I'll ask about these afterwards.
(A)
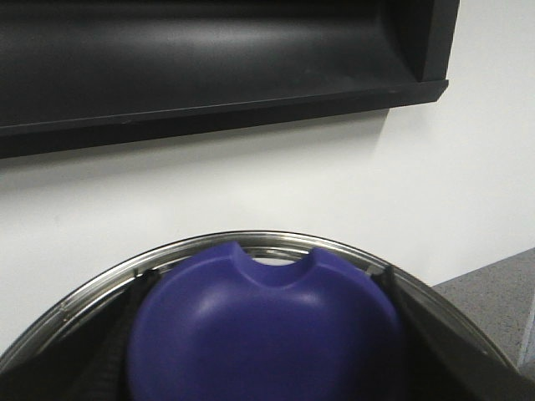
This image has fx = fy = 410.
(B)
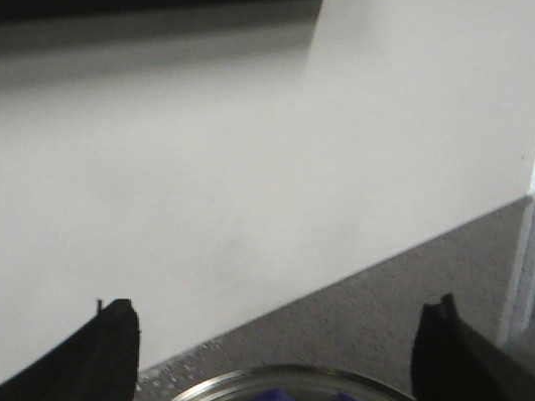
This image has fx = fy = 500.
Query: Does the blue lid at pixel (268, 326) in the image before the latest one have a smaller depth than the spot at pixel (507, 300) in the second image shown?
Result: Yes.
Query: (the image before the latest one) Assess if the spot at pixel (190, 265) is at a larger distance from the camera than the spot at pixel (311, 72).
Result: No.
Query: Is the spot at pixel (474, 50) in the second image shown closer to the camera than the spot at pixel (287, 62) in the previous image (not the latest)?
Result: No.
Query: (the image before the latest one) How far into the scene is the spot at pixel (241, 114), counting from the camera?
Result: 321 mm.
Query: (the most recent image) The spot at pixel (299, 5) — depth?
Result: 388 mm.
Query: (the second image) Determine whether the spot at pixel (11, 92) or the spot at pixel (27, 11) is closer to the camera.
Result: The spot at pixel (27, 11).
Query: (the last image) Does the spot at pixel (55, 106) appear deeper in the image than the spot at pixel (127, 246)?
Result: No.
